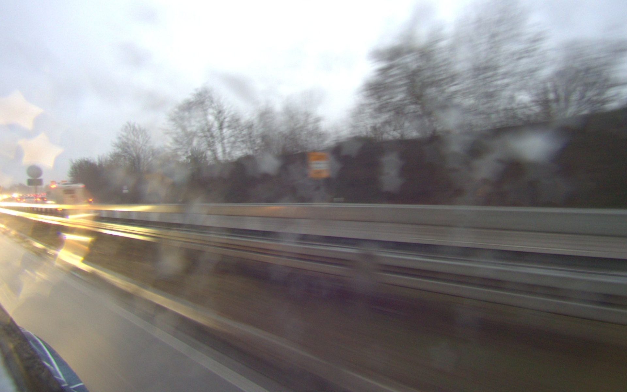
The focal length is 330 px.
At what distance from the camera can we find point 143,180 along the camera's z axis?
5225cm

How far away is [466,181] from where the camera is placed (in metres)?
19.8

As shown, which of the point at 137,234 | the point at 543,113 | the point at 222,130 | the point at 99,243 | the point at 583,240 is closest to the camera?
the point at 583,240

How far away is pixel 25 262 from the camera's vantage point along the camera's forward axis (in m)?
8.14

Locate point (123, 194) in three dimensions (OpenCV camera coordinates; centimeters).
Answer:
(-3033, -13, 5340)

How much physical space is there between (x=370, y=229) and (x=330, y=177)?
901 inches

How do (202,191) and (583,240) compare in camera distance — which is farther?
(202,191)

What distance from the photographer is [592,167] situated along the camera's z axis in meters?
17.3

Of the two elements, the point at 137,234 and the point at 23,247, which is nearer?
the point at 137,234

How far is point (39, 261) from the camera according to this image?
828cm

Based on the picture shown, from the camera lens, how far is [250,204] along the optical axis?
3270 cm

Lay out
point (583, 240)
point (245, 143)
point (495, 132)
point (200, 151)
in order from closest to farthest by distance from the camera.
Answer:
point (583, 240), point (495, 132), point (245, 143), point (200, 151)

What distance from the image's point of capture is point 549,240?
106 inches

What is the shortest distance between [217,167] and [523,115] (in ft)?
104

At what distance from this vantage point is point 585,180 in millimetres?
15402

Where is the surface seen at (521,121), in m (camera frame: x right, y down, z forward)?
(11.06, -3.72, 16.94)

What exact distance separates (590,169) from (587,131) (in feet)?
9.92

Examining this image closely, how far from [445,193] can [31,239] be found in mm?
20957

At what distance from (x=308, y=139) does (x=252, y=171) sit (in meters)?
10.3

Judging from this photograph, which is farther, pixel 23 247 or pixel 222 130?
pixel 222 130

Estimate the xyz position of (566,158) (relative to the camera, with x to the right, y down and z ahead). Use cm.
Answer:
(1305, -178, 1648)

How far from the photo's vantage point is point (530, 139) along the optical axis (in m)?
16.9

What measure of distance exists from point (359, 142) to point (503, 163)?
1009 cm
